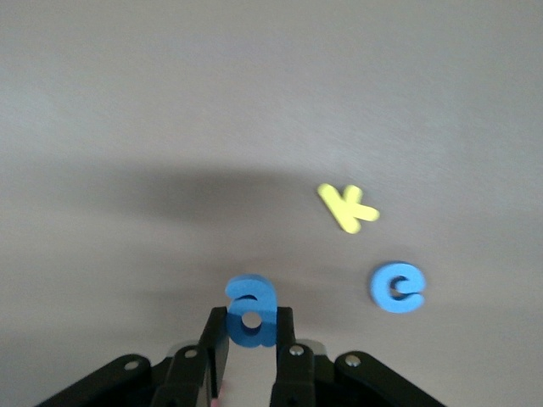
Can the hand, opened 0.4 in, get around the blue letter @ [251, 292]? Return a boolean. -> false
